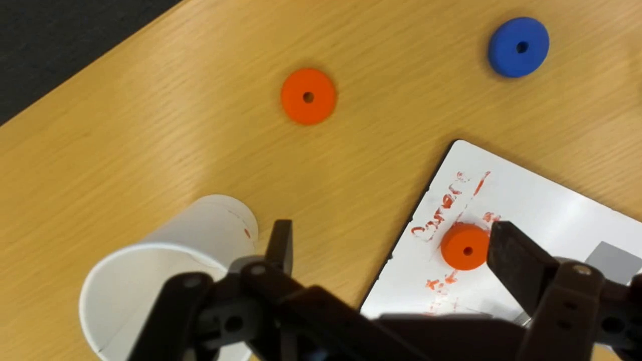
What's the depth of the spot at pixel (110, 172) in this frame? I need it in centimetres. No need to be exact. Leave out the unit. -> 27
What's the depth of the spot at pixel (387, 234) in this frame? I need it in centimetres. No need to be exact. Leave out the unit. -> 29
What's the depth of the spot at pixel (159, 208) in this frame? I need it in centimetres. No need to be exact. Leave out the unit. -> 28
